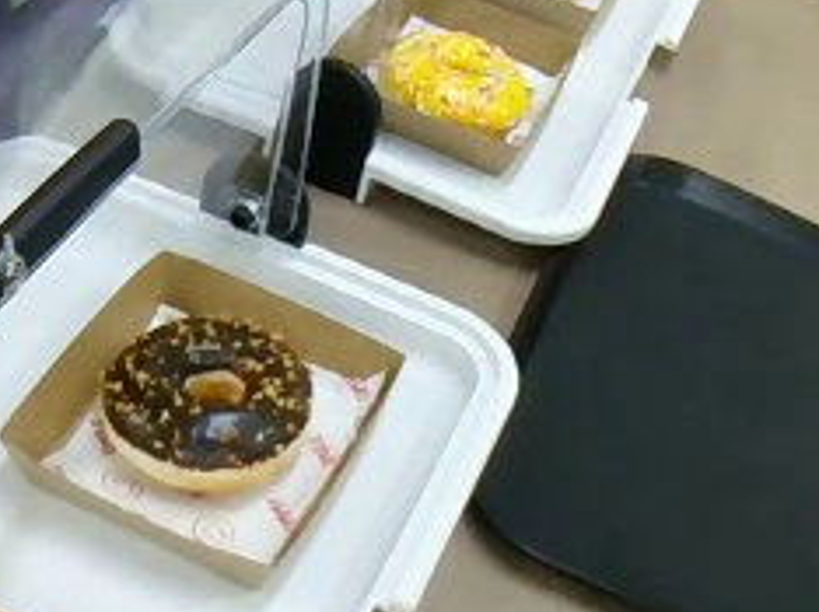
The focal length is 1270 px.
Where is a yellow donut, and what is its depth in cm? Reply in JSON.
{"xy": [449, 75], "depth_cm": 73.8}
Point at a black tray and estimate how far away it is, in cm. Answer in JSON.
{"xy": [736, 445], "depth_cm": 62.4}
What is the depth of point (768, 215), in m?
0.75
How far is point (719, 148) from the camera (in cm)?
80.2
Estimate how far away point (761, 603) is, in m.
0.56
